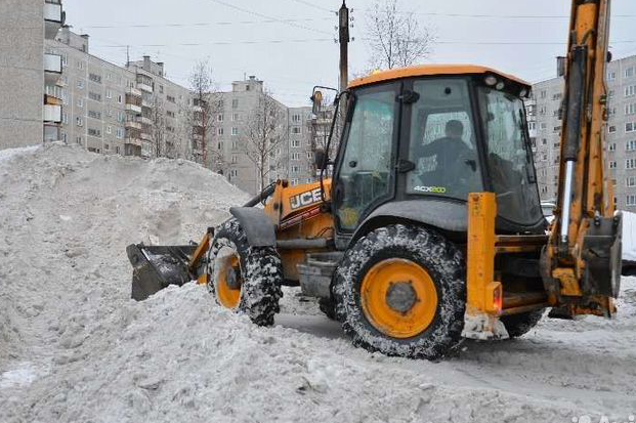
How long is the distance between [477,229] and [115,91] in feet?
228

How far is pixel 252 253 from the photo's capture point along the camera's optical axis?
649 centimetres

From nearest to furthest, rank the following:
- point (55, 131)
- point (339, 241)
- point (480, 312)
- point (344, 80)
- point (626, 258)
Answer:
point (480, 312), point (339, 241), point (626, 258), point (344, 80), point (55, 131)

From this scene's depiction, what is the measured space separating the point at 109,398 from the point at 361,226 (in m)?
2.49

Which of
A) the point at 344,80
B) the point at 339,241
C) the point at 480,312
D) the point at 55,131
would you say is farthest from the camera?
the point at 55,131

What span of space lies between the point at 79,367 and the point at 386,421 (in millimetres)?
2970

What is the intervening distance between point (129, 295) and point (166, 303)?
8.09ft

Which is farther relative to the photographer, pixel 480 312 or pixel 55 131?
pixel 55 131

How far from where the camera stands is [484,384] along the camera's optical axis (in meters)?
4.59

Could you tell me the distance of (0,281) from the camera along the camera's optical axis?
27.3 feet

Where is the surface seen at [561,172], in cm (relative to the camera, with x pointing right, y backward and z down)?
(186, -497, -30)

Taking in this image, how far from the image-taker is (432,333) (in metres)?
5.07

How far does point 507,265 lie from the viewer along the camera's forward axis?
533cm

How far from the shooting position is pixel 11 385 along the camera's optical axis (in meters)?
5.29

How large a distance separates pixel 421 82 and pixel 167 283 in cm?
401

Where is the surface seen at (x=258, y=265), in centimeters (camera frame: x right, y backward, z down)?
(-59, -640, 54)

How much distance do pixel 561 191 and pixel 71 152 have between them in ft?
39.6

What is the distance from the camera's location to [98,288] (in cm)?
882

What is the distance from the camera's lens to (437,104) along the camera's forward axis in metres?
5.62

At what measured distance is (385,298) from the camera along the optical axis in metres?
5.40

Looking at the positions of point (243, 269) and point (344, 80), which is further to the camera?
point (344, 80)

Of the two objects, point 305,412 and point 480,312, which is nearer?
point 305,412

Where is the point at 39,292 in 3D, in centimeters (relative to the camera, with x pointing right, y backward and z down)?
(-368, -848, 107)
